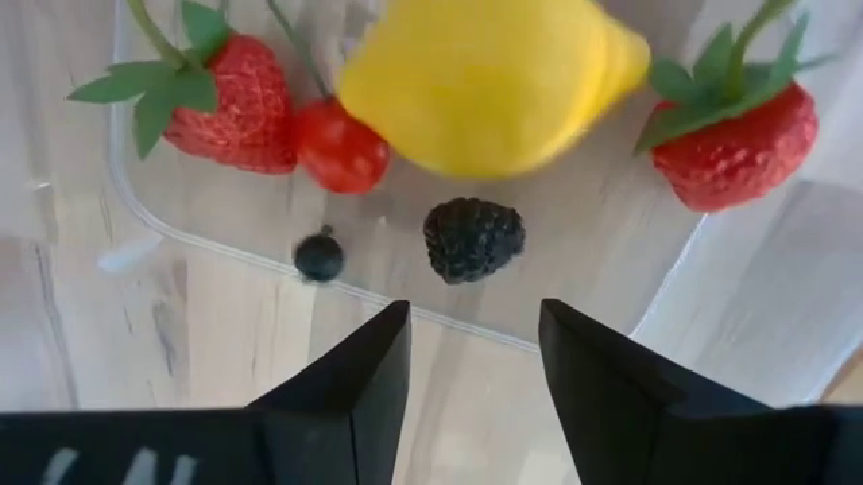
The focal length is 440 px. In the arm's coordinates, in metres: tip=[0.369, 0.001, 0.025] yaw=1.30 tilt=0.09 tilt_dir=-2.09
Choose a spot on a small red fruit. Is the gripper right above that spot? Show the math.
Small red fruit: pixel (344, 146)
Spot straight below the gripper: (482, 284)
Gap right in the image ≈ -0.037 m
Gap up in the image ≈ 0.040 m
Image right, in the arm's axes = (cos(yaw), sin(yaw)) = (cos(1.30), sin(1.30)) = (0.267, 0.964)
Image up, in the arm's axes = (-sin(yaw), cos(yaw)) = (-0.964, 0.267)
Move = gap right * image right + gap up * image up = -0.037 * (0.267, 0.964) + 0.040 * (-0.964, 0.267) = (-0.048, -0.025) m
Goal = tip + move = (0.369, 0.001) + (-0.048, -0.025) = (0.321, -0.024) m
Distance to move = sqrt((-0.048)^2 + (-0.025)^2) = 0.054 m
Lined up (within 0.02 m)? 0.054 >= 0.02, so no
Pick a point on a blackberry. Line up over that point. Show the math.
Blackberry: pixel (472, 239)
Spot straight below the gripper: (482, 284)
Gap right in the image ≈ -0.003 m
Gap up in the image ≈ 0.014 m
Image right, in the arm's axes = (cos(yaw), sin(yaw)) = (cos(1.30), sin(1.30)) = (0.267, 0.964)
Image up, in the arm's axes = (-sin(yaw), cos(yaw)) = (-0.964, 0.267)
Move = gap right * image right + gap up * image up = -0.003 * (0.267, 0.964) + 0.014 * (-0.964, 0.267) = (-0.014, 0.001) m
Goal = tip + move = (0.369, 0.001) + (-0.014, 0.001) = (0.355, 0.002) m
Distance to move = sqrt((-0.014)^2 + 0.001^2) = 0.014 m
Already lined up (within 0.02 m)? 0.014 < 0.02, so yes
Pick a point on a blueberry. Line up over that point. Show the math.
Blueberry: pixel (320, 256)
Spot straight below the gripper: (482, 284)
Gap right in the image ≈ -0.051 m
Gap up in the image ≈ 0.004 m
Image right, in the arm's axes = (cos(yaw), sin(yaw)) = (cos(1.30), sin(1.30)) = (0.267, 0.964)
Image up, in the arm's axes = (-sin(yaw), cos(yaw)) = (-0.964, 0.267)
Move = gap right * image right + gap up * image up = -0.051 * (0.267, 0.964) + 0.004 * (-0.964, 0.267) = (-0.017, -0.048) m
Goal = tip + move = (0.369, 0.001) + (-0.017, -0.048) = (0.352, -0.047) m
Distance to move = sqrt((-0.017)^2 + (-0.048)^2) = 0.051 m
Already lined up (within 0.02 m)? 0.051 >= 0.02, so no
